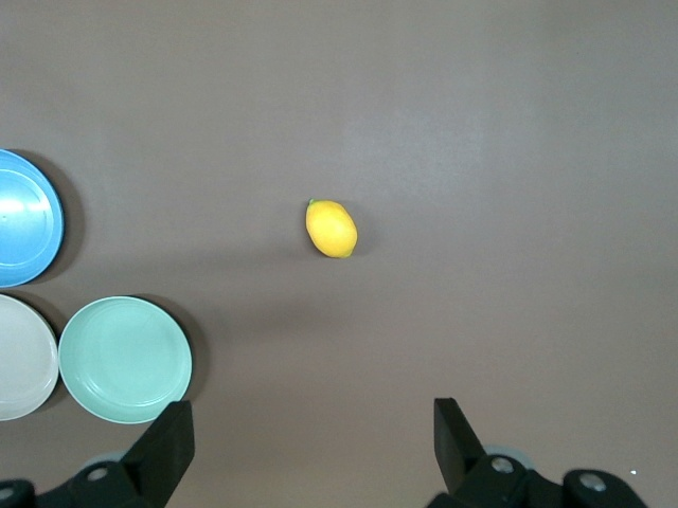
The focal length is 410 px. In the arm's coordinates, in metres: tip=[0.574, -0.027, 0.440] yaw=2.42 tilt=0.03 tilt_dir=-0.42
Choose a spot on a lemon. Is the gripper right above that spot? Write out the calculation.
Lemon: pixel (331, 227)
Going straight down, the gripper lands at: (340, 258)
Error right in the picture ≈ -0.010 m
Error up in the picture ≈ 0.050 m
Picture right, in the arm's axes = (cos(yaw), sin(yaw)) = (cos(2.42), sin(2.42)) = (-0.751, 0.661)
Picture up, in the arm's axes = (-sin(yaw), cos(yaw)) = (-0.661, -0.751)
Move = error right × picture right + error up × picture up = -0.010 × (-0.751, 0.661) + 0.050 × (-0.661, -0.751) = (-0.026, -0.044) m
Goal = tip + move = (0.574, -0.027) + (-0.026, -0.044) = (0.548, -0.071) m
Distance to move = √((-0.026)² + (-0.044)²) = 0.051 m
Lined up (within 0.02 m)? 0.051 ≥ 0.02, so no
